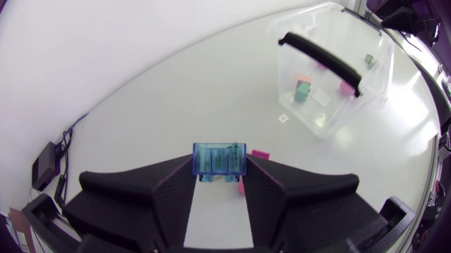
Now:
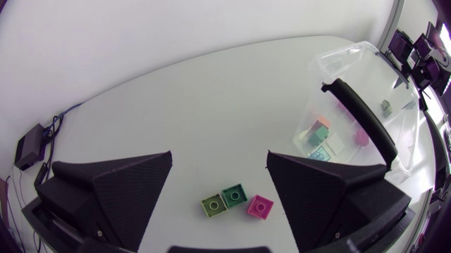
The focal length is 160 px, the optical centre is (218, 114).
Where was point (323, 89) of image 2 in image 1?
[280, 44]
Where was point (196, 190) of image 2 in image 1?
hidden
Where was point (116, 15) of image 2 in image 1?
[104, 29]
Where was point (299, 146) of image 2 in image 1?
[286, 105]
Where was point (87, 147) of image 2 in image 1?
[100, 149]
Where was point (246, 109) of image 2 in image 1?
[232, 83]
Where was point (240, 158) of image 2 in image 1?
[234, 124]
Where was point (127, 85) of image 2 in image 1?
[125, 88]
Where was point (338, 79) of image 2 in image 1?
[289, 33]
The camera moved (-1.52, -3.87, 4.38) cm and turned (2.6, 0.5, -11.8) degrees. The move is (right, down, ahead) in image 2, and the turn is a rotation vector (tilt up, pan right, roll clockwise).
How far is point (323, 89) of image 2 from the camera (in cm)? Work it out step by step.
In image 1: (280, 44)
Lens distortion: too large to triangulate
Depth ≈ 14.1 cm
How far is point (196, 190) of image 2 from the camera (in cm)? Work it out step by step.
In image 1: hidden, so can't triangulate
Depth ≈ 24.2 cm
